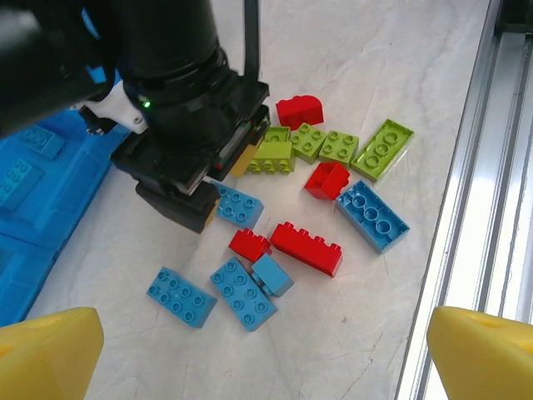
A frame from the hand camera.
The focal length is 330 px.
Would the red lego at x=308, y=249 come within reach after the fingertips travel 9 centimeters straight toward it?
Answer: No.
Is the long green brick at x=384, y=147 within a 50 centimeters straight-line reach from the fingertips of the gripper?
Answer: Yes.
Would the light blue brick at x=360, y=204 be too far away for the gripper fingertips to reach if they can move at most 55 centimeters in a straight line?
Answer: No.
